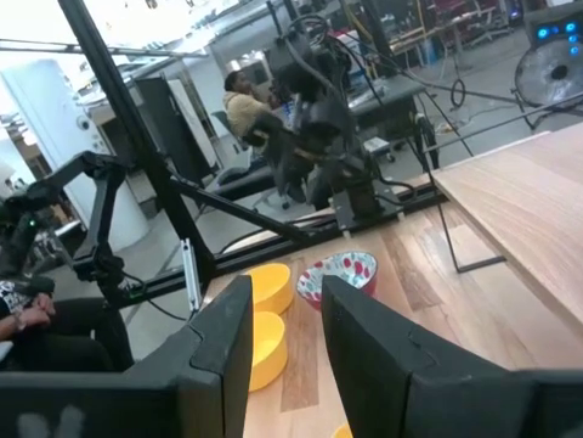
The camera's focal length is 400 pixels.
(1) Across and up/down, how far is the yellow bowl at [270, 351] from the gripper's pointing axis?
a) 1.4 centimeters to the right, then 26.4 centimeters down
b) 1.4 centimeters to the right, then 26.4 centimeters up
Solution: a)
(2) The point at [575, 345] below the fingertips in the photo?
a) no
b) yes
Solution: b)
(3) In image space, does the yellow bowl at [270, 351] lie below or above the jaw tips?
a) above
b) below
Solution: b)
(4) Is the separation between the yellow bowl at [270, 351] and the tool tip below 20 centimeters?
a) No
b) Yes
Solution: a)
